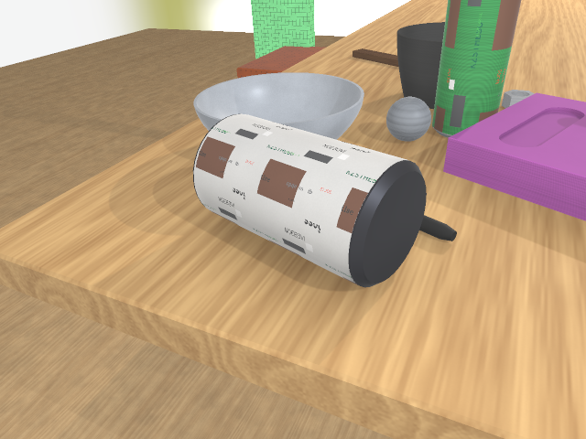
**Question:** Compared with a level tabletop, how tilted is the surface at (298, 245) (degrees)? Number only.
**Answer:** 74

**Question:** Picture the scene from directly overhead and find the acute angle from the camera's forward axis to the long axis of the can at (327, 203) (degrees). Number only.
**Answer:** 46

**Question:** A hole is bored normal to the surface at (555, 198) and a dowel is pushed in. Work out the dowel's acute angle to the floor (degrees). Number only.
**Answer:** 0

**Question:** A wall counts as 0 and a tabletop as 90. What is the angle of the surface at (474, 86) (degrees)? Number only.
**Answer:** 0

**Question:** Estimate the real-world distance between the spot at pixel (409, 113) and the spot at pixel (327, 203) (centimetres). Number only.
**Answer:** 19.6

